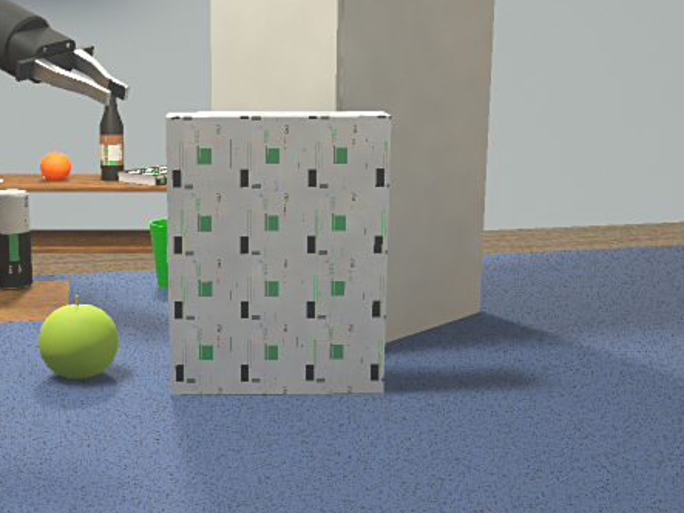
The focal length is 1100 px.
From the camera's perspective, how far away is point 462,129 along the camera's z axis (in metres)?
1.32

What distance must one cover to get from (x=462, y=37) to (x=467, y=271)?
281 mm

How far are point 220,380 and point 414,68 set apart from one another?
1.372 ft

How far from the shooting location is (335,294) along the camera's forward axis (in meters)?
1.05

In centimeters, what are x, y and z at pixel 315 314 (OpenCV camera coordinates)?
(-2.5, 5.6, 105.6)

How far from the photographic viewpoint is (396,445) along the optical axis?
37.10 inches

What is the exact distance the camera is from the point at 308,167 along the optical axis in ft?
3.37

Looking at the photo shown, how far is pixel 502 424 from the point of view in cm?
100.4

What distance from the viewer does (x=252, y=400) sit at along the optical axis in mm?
1047

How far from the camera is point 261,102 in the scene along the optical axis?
3.940 feet

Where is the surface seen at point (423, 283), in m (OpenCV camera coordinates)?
(0.095, 0.032, 1.305)

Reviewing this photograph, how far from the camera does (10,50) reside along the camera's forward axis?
1.14 meters

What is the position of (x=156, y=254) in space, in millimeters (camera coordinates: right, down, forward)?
(-255, -3, 1503)

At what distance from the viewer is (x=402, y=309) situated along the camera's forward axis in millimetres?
1277

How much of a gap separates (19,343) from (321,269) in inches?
15.66
